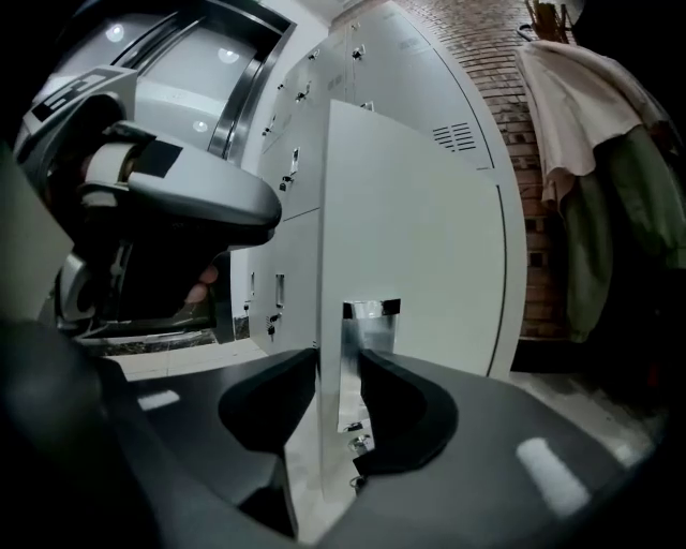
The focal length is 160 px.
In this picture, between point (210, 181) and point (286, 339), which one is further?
point (286, 339)

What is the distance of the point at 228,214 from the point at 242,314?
785 mm

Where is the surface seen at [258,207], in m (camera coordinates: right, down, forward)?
(-0.041, -0.032, 0.072)

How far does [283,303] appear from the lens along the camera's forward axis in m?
0.484

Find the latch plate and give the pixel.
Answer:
(370, 323)

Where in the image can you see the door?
[418,237]

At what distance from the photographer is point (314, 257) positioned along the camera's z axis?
40.0cm

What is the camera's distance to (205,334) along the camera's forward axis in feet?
2.127

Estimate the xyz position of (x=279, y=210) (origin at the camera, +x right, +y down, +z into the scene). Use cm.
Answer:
(-3.5, -3.4, 8.3)

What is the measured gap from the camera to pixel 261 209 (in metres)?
0.073

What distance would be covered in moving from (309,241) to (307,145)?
1.103 feet

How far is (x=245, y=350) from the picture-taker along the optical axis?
579 millimetres

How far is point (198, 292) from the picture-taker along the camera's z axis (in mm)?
86

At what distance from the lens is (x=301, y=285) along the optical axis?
430 millimetres

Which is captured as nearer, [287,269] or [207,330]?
[287,269]

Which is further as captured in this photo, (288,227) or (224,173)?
(288,227)

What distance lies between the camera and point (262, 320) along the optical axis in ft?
1.961

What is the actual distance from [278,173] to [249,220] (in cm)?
63.8

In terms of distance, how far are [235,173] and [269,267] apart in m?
0.538
